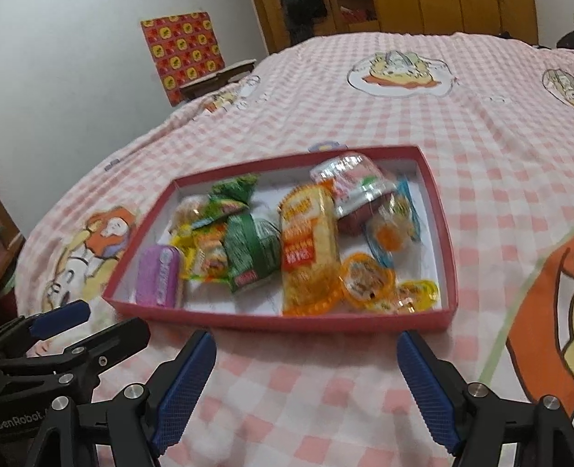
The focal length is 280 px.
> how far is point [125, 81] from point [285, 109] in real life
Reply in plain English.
Somewhere around 1.742m.
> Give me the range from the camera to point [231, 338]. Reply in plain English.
Its depth is about 0.186m.
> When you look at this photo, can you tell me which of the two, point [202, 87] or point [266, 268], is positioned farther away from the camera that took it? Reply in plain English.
Point [202, 87] lies farther out.
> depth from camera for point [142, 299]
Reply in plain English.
Roughly 0.216m.
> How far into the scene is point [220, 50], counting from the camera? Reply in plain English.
2.380m from the camera.
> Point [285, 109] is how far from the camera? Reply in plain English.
Roughly 0.508m from the viewpoint.
